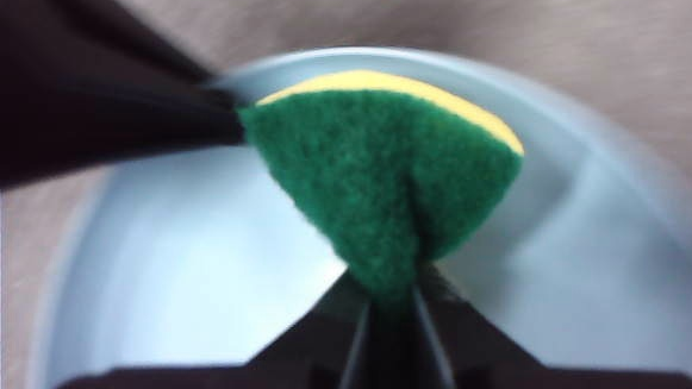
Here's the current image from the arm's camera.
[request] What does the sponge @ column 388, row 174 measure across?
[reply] The span of the sponge @ column 388, row 174 from edge to edge is 5.1 centimetres.
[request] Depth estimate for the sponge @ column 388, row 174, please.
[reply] The sponge @ column 388, row 174 is at a depth of 13.8 centimetres.
